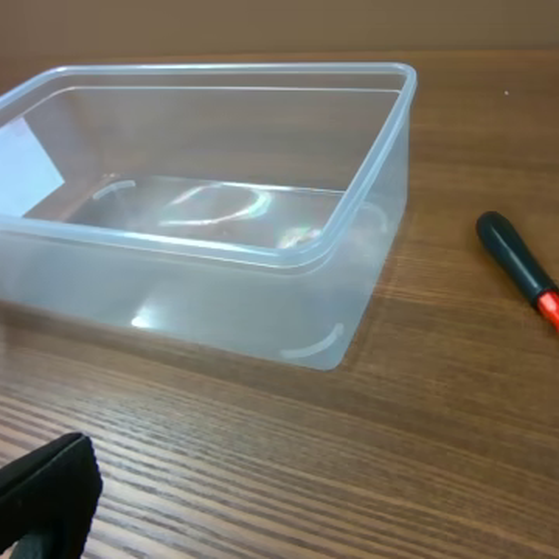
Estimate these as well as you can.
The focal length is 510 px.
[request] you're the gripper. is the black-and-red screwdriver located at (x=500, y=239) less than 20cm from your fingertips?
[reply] no
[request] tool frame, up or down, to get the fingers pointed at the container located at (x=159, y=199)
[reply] You'd move down.
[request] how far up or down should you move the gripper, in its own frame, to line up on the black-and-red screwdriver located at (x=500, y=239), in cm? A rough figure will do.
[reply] You'd move 4cm down.
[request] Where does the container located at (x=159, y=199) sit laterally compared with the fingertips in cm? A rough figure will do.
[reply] Best guess: 16cm left.
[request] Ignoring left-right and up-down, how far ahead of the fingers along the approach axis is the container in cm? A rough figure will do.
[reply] 34cm ahead.
